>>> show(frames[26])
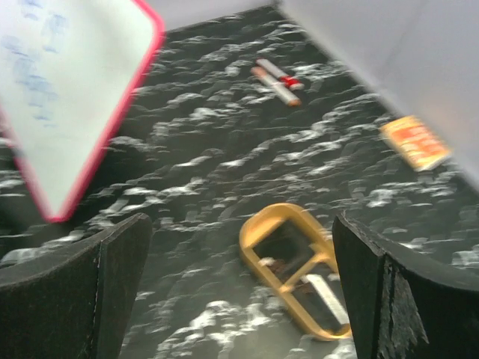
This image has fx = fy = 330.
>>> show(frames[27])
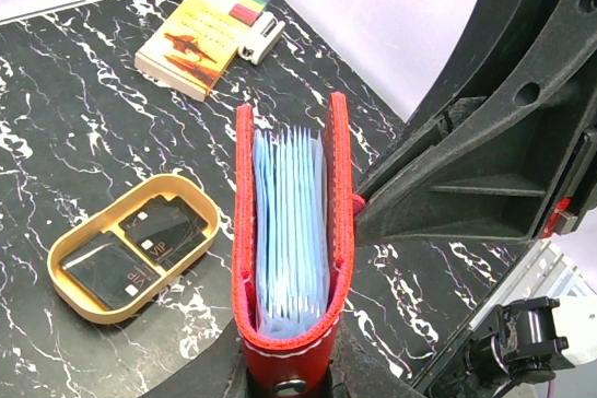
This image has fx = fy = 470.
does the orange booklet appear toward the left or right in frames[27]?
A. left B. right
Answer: A. left
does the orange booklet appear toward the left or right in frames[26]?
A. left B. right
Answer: B. right
